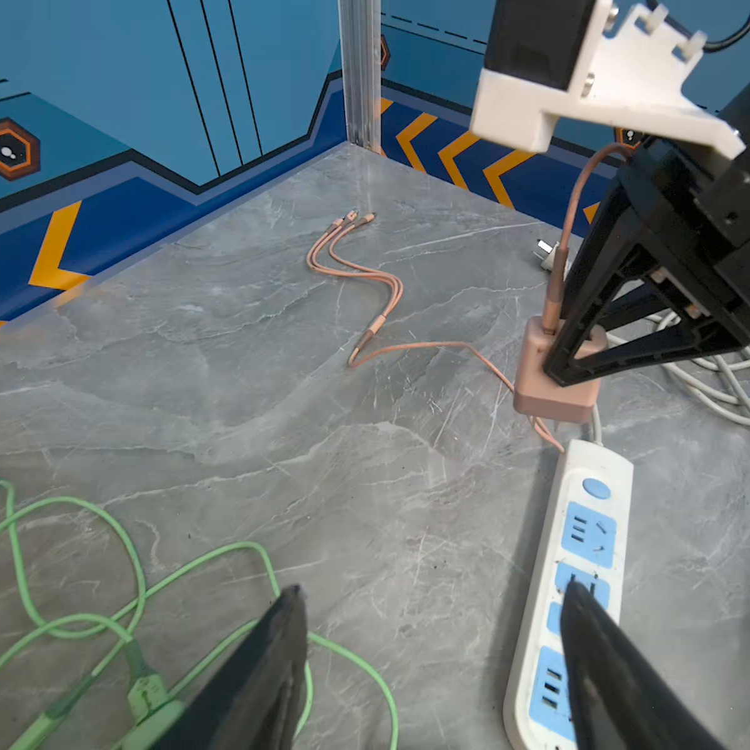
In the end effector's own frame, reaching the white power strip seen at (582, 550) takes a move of 95 millimeters to the right, 140 millimeters down and 135 millimeters forward.
